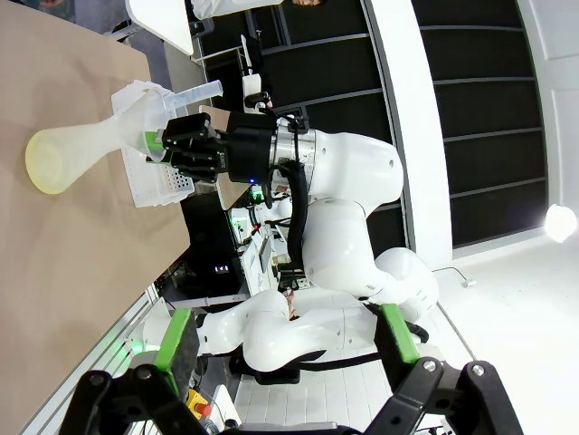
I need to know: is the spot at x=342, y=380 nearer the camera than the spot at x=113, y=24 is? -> No.
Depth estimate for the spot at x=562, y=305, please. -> The depth is 2.78 m.
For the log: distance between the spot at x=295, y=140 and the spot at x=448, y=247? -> approx 4.96 m
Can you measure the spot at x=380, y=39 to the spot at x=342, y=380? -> Approximately 4.35 m.
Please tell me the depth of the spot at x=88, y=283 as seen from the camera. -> 0.47 m or so.
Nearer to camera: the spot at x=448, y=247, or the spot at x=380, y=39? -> The spot at x=380, y=39 is closest.
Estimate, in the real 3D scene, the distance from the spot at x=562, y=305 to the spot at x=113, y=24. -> The distance is about 5.37 m.
